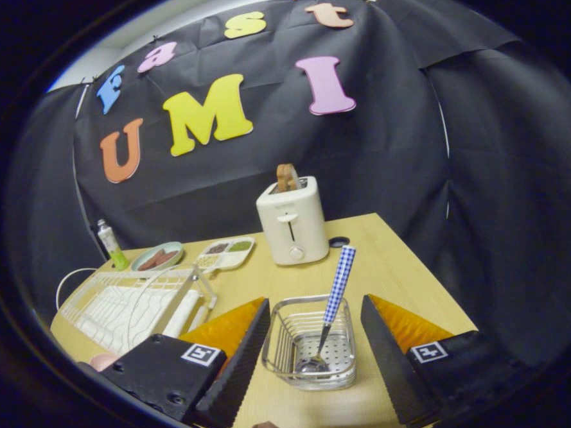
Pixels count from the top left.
> Which is nearer in depth, the cream toaster @ (291,222) or the green dish @ (158,256)?
Options: the green dish | the cream toaster
the cream toaster
> Not the pixel distance, the real one: how far is the wooden table @ (406,265) from the spoon @ (333,304)?
Options: 0.223 meters | 0.023 meters | 0.105 meters | 0.049 meters
0.223 meters
> Between the spoon @ (333,304) and the wooden table @ (406,265), what's closest to the camera?
Options: the wooden table | the spoon
the spoon
> quick q: the surface at (268,226) farther from cam than the divided tray @ (225,253)?
Options: Yes | No
No
> Estimate the distance from the camera to the surface at (282,137).
Options: 0.647 meters | 0.367 meters | 0.208 meters
0.647 meters
